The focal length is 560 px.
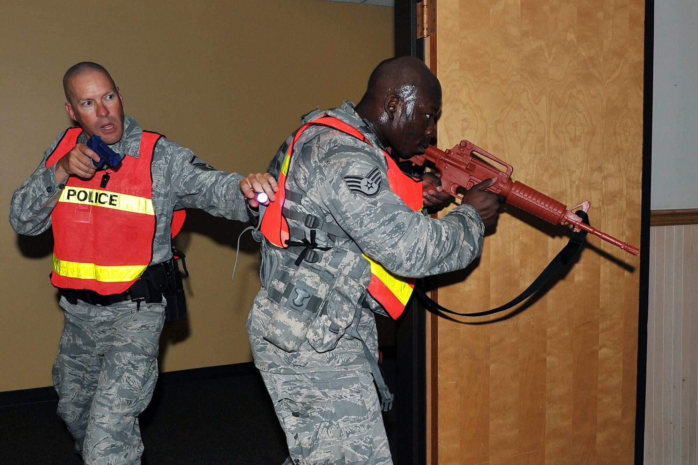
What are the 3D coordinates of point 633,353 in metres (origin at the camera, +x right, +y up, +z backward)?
(1.28, -0.54, -2.49)

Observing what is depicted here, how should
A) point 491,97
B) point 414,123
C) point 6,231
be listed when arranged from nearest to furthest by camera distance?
point 414,123
point 491,97
point 6,231

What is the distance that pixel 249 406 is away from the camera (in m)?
3.66

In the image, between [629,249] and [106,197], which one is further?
[106,197]

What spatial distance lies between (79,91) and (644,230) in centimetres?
244

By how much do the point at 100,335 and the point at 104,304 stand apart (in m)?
0.13

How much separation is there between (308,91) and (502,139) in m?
2.38

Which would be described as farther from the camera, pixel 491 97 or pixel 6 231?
pixel 6 231

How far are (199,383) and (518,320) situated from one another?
264 cm

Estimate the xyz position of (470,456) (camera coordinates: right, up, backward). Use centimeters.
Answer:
(48, -88, -219)

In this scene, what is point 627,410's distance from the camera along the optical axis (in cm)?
250

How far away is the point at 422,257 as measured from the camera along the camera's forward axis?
57.6 inches

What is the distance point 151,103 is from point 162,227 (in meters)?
1.84

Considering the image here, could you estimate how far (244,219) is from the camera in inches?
82.2

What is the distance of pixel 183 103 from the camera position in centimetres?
387

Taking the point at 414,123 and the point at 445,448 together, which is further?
the point at 445,448

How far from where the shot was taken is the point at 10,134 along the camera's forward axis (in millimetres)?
3496

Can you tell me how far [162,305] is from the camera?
2.26 metres

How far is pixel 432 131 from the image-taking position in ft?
5.57

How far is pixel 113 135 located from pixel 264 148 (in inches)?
76.6

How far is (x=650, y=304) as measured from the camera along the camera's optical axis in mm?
2584

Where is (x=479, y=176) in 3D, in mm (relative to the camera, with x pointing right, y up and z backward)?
(448, 192, -1902)

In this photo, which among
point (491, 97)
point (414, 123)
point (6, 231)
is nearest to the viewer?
point (414, 123)
